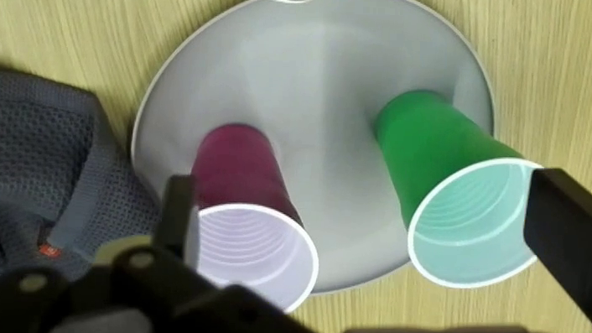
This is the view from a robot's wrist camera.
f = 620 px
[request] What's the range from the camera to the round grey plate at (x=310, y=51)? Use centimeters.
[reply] 41.6 cm
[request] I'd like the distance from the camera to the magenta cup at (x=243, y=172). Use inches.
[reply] 14.5 in
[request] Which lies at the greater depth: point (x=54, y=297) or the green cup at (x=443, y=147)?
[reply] the green cup at (x=443, y=147)
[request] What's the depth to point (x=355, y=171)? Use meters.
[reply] 0.473 m
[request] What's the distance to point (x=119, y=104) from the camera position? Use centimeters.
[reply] 42.3 cm
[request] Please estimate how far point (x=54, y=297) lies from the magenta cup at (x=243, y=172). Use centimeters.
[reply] 26.7 cm
